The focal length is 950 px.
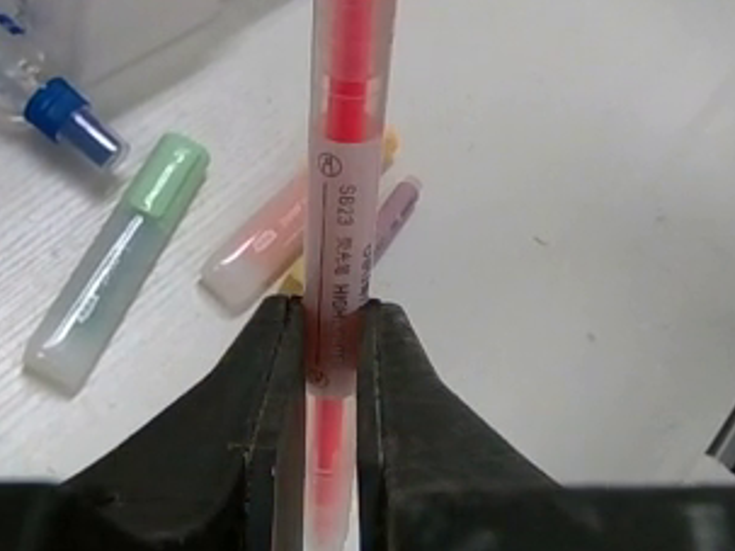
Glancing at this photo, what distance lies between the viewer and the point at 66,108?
37.9cm

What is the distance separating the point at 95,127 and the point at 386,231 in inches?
5.23

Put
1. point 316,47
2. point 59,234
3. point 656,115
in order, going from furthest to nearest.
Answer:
point 656,115
point 59,234
point 316,47

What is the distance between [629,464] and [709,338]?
88 millimetres

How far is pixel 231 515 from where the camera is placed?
0.067 meters

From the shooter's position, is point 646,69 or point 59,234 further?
point 646,69

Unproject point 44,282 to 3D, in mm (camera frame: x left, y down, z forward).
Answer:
(125, 3, 370)

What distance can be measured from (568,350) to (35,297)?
0.764 feet

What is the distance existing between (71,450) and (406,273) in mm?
161

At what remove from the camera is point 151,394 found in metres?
0.365

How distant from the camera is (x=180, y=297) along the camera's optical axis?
386mm

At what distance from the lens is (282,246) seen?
0.398m

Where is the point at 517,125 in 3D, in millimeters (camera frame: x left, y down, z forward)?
(-78, -78, 487)

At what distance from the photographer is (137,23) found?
1.299 feet

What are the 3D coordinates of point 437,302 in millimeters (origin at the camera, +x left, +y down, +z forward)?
(-31, 11, 426)

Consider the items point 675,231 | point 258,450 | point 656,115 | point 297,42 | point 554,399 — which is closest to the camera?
point 258,450

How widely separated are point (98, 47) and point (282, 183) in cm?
9.8

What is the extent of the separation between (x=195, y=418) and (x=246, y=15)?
39.1 centimetres

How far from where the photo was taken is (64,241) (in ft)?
1.244

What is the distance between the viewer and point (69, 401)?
0.354 meters

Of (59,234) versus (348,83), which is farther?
(59,234)

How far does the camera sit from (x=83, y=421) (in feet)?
1.158

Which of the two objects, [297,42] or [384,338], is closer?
[384,338]
